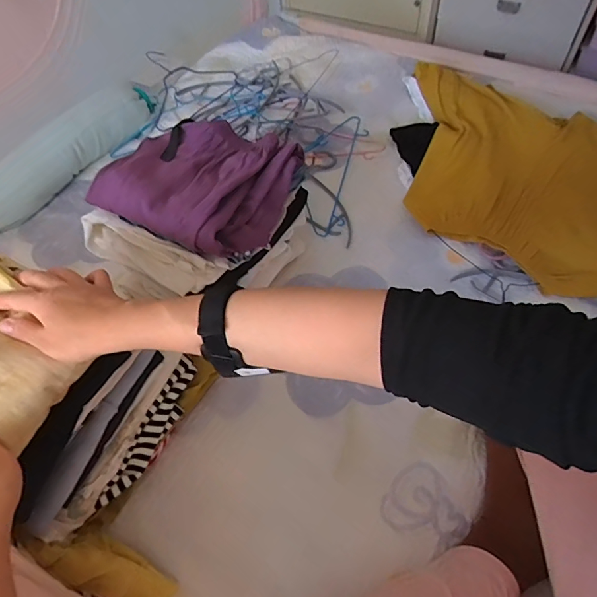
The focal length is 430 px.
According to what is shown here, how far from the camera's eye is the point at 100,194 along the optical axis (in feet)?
1.96

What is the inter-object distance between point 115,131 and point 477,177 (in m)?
0.79

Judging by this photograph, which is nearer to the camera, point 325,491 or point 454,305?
point 454,305

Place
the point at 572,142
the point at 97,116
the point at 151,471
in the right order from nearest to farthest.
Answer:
the point at 151,471 < the point at 572,142 < the point at 97,116

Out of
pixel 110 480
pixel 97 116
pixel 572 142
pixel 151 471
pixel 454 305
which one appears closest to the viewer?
pixel 454 305

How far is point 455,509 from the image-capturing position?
562 millimetres

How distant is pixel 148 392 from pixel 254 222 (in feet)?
0.89

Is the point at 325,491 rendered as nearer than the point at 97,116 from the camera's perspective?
Yes

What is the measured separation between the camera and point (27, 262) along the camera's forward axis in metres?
0.82

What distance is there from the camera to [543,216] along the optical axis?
810 mm

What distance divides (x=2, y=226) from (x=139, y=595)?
74.5 cm

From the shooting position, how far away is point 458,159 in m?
0.86

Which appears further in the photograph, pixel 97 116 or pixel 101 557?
pixel 97 116

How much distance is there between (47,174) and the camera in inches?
35.45

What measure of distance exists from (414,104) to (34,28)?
791 mm

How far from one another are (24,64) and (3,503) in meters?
0.80

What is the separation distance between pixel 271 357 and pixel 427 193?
611 millimetres

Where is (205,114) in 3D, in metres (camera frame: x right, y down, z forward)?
(-0.224, -0.441, 1.030)

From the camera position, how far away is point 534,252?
76.2cm

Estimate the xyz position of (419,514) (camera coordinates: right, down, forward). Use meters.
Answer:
(0.157, 0.281, 0.558)

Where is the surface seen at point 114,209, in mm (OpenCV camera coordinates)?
(-256, -125, 598)

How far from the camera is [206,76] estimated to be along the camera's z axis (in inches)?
43.15

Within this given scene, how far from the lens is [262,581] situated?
0.54 metres
